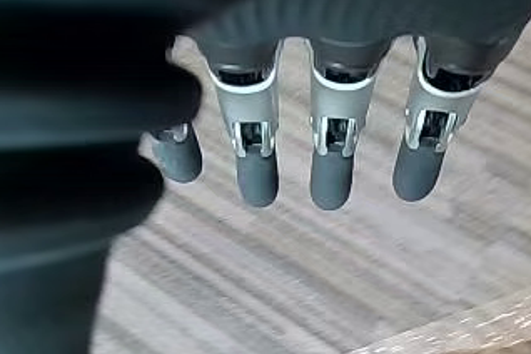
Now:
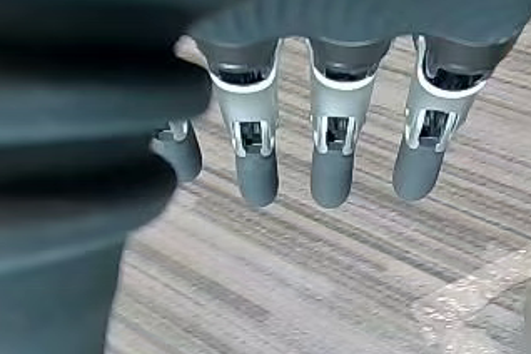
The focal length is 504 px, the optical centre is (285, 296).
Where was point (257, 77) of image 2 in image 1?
on the gripper
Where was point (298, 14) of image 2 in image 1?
on the gripper
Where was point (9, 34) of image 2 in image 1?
on the gripper
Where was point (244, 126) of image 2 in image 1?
on the gripper
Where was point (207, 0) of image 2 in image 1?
on the gripper
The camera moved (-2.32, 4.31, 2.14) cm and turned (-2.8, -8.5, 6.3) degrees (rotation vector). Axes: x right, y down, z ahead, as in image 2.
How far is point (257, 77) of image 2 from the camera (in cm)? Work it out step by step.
In image 1: it moves with the camera, so can't triangulate
Depth by eye ≈ 11.8 cm
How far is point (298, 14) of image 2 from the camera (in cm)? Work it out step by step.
In image 1: it moves with the camera, so can't triangulate
Depth by eye ≈ 7.7 cm
